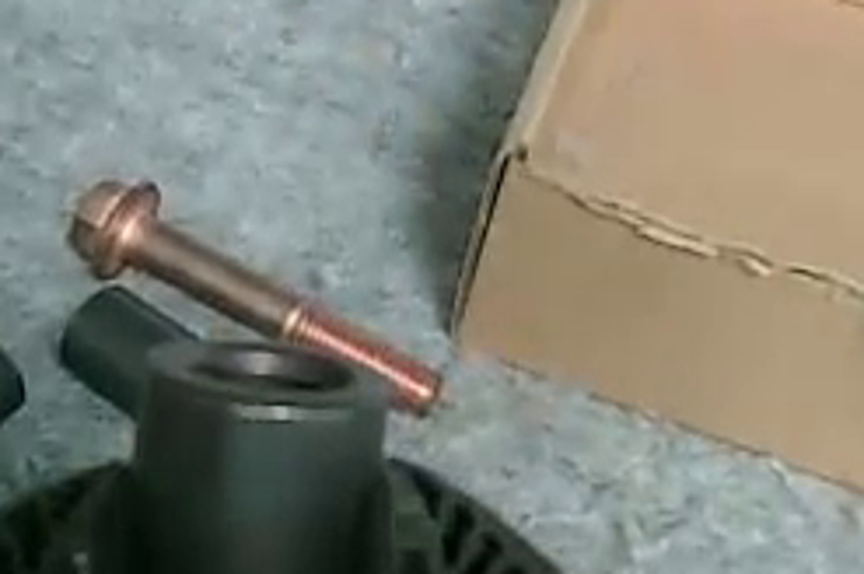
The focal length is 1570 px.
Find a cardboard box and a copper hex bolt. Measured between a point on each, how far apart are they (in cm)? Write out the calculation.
Cardboard box: pixel (848, 40), depth ≈ 37.9 cm
Copper hex bolt: pixel (117, 232), depth ≈ 29.2 cm
Offset across the image ≈ 17.0 cm
Depth offset = 37.9 - 29.2 = 8.7 cm
Distance = √(offset across the image² + depth offset²) = √(17.0² + 8.7²) = 19.1 cm
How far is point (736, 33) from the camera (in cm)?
37.6
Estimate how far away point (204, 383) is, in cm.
11.5
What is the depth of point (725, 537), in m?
0.274
